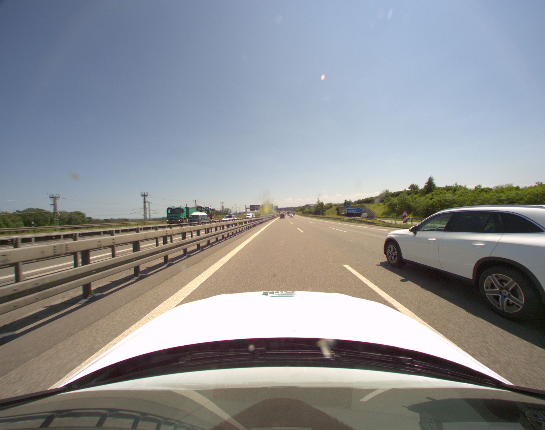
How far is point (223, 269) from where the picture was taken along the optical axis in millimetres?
5644

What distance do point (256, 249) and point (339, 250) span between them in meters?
3.50

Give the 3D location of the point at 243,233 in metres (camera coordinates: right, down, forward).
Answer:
(-2.67, 1.62, 16.82)

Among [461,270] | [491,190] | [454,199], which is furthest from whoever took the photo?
[454,199]

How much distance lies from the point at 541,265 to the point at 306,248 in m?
6.84

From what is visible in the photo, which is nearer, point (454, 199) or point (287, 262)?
point (287, 262)

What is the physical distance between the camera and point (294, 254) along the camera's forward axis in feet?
25.1

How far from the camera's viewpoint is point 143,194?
73.9 metres

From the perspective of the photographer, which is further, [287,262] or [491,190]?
[491,190]

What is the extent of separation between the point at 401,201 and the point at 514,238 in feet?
206

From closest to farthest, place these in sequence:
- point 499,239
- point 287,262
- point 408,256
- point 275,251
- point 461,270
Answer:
point 499,239 → point 461,270 → point 408,256 → point 287,262 → point 275,251

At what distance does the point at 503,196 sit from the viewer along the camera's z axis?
25989 mm

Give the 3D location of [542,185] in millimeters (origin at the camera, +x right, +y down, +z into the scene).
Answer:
(28310, -2991, 21661)

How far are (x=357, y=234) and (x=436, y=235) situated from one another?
11.2m

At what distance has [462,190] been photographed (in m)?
39.5

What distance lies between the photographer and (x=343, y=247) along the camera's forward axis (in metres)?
9.26

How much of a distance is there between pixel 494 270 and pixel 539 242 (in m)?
0.69

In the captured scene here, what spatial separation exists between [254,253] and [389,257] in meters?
4.82

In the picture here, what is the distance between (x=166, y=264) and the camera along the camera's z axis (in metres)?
6.31

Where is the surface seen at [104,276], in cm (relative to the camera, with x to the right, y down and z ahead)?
(-316, 113, 375)

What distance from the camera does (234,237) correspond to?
1413cm

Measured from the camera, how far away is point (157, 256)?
5.32 meters

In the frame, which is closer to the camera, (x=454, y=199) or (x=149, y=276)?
(x=149, y=276)
